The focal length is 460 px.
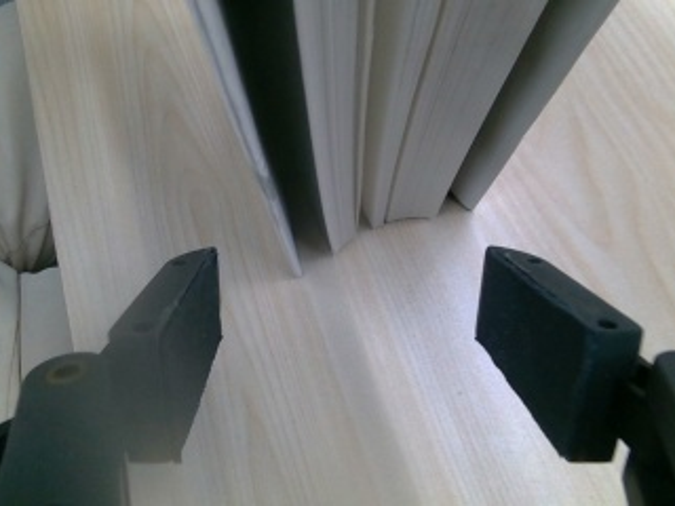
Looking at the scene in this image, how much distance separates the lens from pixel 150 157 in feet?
0.75

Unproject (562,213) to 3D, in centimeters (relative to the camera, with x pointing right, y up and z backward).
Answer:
(10.1, 1.8, -21.3)

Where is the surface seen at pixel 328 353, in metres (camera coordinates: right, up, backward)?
(-0.004, -0.043, -0.197)

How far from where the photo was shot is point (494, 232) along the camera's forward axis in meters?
0.21

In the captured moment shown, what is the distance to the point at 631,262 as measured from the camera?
0.21 metres

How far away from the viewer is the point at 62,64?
248mm

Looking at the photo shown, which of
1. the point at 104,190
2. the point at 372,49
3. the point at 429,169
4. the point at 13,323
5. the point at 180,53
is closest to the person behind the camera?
the point at 372,49

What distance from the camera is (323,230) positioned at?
0.21 metres

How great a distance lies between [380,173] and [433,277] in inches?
2.38

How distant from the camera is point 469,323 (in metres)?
0.20

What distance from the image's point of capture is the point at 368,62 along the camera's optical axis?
12.1cm

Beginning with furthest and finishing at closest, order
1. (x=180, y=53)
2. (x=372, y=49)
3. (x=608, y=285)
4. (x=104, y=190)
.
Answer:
(x=180, y=53), (x=104, y=190), (x=608, y=285), (x=372, y=49)

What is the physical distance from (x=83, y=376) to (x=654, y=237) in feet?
0.75

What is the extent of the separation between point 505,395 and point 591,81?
0.525 ft

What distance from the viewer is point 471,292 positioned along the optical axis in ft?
0.67

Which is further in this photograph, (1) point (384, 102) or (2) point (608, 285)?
(2) point (608, 285)

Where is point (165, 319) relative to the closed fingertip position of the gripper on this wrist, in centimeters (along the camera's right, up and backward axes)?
(-3.0, -0.5, 3.9)

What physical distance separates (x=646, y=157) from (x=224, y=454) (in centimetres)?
23.1

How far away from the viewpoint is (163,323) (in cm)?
7.3

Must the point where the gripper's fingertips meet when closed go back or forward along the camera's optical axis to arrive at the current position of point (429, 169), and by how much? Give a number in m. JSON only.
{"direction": "forward", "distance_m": 0.065}

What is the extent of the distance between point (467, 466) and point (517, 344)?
112 millimetres

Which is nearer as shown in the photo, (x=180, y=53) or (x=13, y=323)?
(x=180, y=53)

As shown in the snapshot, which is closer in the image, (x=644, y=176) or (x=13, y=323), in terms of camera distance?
(x=644, y=176)

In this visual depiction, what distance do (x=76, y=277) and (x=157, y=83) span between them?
0.11 m

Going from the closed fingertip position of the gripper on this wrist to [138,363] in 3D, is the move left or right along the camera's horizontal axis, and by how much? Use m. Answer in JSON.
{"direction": "left", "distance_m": 0.032}

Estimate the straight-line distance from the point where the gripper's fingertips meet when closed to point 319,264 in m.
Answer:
0.10

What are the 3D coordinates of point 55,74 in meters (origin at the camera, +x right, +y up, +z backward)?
(-0.158, 0.100, -0.246)
